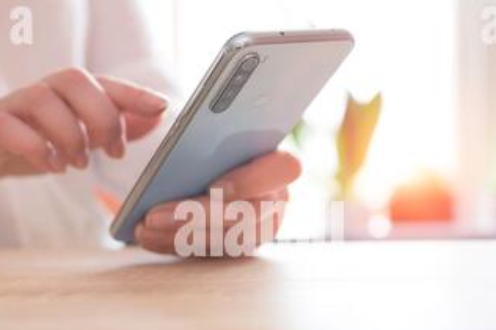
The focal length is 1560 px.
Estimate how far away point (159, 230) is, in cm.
85.2
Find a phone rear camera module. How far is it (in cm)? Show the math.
Location: (236, 84)
Opposite edges: (214, 112), (256, 54)
Span in pixels = √((256 - 214)² + (112 - 54)²) = 72 px
Real span ≈ 3.6 cm
Depth = focal length × real span / span in pixels = 1560 × 3.6 / 72 = 78.0 cm
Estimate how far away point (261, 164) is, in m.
0.889
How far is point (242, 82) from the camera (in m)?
0.774
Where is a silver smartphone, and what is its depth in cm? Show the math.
Location: (234, 115)
Opposite edges: (112, 228), (341, 30)
Span in pixels = √((341 - 112)² + (228 - 30)²) = 303 px
Real span ≈ 15.7 cm
Depth = focal length × real span / span in pixels = 1560 × 15.7 / 303 = 80.8 cm
